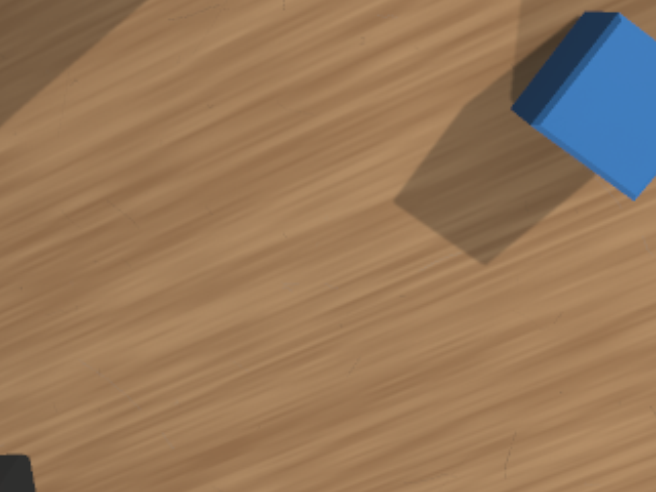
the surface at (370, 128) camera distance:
20.9 centimetres
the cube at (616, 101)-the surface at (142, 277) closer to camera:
the cube at (616, 101)
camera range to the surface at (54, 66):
21.0 centimetres
